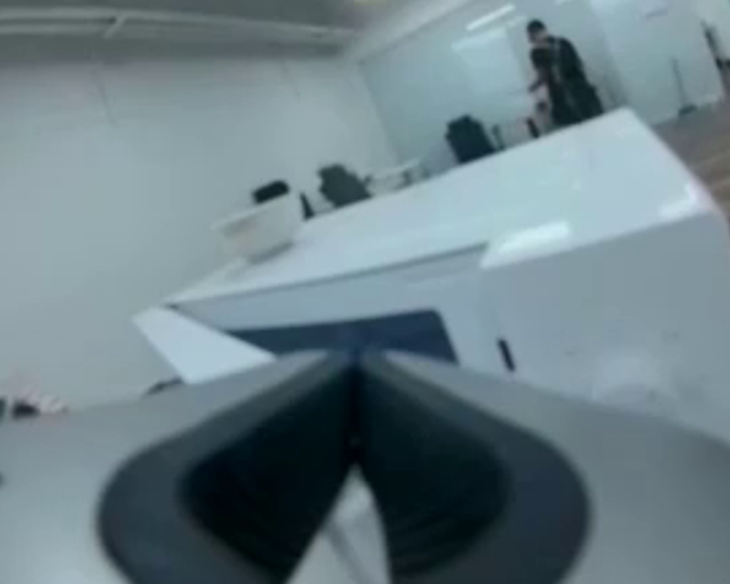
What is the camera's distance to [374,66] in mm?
5191

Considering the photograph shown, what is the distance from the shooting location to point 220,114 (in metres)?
3.614

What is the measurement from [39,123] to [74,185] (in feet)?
1.812

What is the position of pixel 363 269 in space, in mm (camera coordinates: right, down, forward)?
(-1, -13, 243)

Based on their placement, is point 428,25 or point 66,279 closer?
point 66,279

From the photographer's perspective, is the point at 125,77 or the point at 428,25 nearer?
the point at 125,77

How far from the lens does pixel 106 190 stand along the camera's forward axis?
2.785m

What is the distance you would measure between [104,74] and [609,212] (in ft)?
12.579

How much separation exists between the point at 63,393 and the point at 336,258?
10.151 ft

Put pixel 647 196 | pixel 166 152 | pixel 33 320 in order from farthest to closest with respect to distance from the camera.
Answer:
pixel 166 152 > pixel 33 320 > pixel 647 196

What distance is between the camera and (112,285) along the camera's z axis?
282.0 centimetres

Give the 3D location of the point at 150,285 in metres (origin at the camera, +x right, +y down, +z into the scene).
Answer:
(-1.683, 0.018, 3.050)

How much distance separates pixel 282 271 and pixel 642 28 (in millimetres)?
5413

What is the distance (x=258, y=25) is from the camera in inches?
135.79

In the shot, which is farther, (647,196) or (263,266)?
(263,266)

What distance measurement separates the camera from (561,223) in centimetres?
17.2

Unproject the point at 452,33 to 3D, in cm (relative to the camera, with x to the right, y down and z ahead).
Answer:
(120.5, -329.5, 449.9)

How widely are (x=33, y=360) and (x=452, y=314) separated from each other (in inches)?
123.70

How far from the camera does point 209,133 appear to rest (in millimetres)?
3514

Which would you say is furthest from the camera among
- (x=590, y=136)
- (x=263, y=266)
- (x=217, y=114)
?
(x=217, y=114)

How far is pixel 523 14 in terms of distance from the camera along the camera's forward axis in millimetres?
4009

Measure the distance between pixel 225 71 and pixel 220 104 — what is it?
1.399 feet

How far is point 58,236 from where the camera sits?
2.512m
